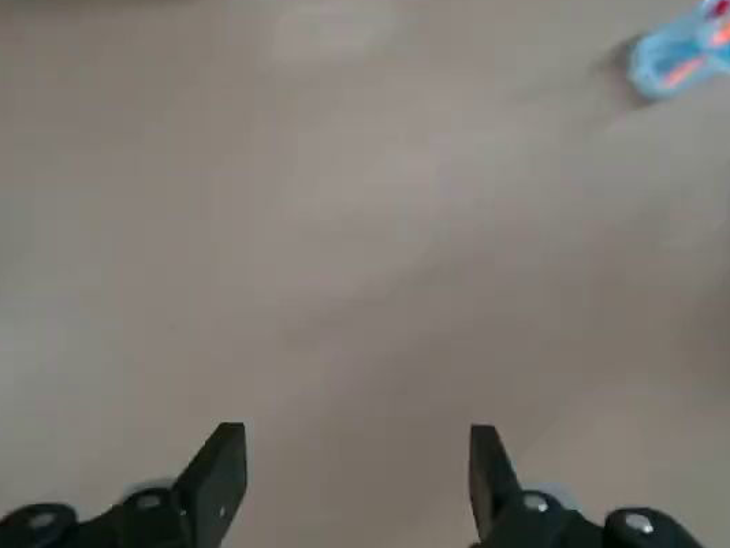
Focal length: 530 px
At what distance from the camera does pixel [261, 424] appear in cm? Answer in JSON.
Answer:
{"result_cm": 48.0}
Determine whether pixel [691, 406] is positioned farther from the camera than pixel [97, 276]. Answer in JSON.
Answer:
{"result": true}
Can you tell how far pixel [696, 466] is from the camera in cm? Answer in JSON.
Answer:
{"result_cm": 64.2}
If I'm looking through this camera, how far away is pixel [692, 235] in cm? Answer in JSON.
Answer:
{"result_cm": 65.4}
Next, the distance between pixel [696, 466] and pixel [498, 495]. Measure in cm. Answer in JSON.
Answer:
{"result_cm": 68.9}
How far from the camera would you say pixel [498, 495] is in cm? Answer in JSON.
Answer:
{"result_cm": 10.7}
